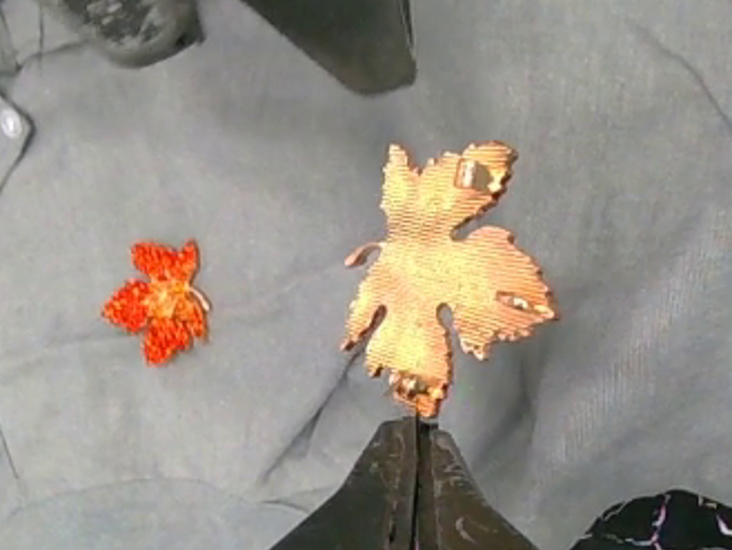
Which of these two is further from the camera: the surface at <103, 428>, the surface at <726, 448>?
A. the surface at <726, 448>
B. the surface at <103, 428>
B
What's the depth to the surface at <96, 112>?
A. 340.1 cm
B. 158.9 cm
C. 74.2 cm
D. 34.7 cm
D
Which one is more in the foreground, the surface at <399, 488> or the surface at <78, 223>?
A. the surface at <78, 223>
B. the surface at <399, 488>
B
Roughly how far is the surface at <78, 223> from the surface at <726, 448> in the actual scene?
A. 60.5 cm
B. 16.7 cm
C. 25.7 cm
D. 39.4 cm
C
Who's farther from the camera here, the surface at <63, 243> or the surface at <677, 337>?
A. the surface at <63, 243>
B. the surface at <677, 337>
A
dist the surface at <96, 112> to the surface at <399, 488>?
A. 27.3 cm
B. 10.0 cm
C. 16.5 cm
A
